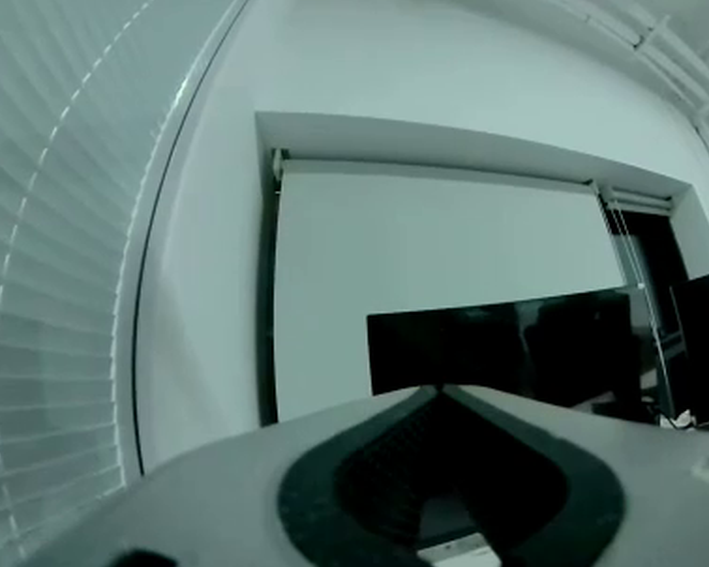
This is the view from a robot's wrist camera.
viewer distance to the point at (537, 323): 0.40 meters
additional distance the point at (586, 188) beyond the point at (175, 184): 0.52 meters
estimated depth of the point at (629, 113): 0.89 meters
